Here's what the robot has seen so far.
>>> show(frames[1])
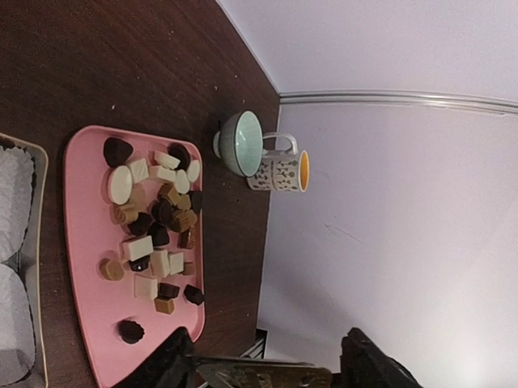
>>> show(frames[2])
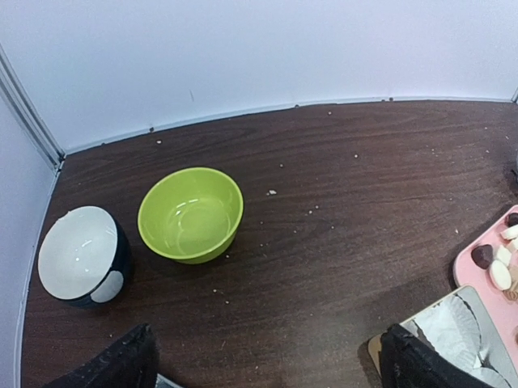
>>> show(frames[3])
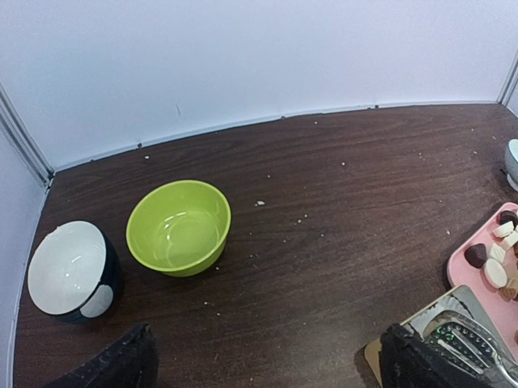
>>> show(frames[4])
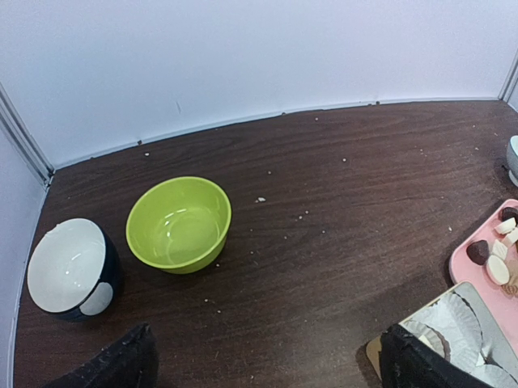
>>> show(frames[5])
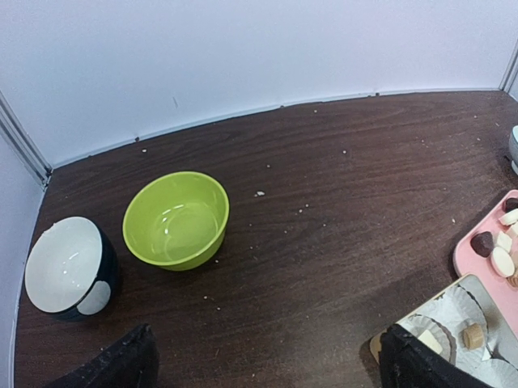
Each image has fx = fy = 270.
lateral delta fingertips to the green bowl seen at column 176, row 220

Left 10.7 cm

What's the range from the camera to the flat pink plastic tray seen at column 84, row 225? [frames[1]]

About 22.4 cm

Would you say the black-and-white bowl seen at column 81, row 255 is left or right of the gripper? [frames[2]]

Left

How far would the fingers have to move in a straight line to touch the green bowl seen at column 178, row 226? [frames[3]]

About 24.3 cm

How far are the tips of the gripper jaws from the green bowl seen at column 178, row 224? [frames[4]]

About 24.1 cm

